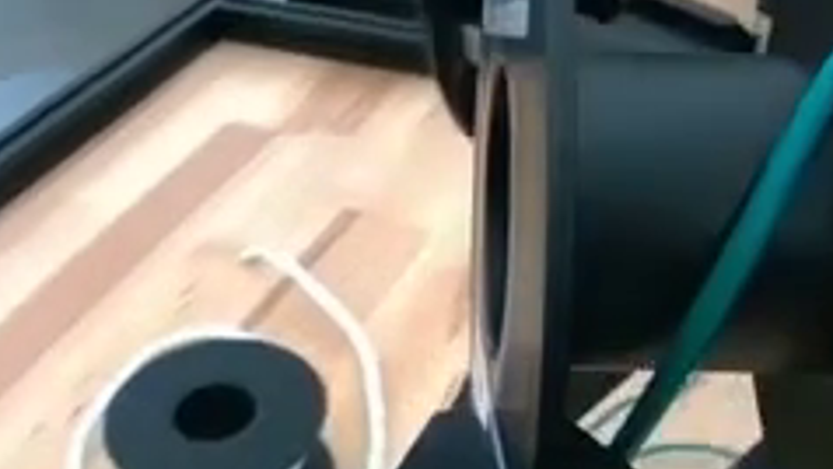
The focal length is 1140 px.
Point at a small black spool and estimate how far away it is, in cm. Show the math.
Position in the image: (215, 418)
Edge pixels: (118, 466), (319, 439)
Size in the image = √((319 − 118)² + (466 − 439)²) = 203 px
True size ≈ 5.9 cm
Distance from the camera = focal length × true size ÷ size in the image = 1140 × 5.9 ÷ 203 = 33.1 cm
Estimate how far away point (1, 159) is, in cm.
49.8
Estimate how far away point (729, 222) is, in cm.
11.0
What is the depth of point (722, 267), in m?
0.11
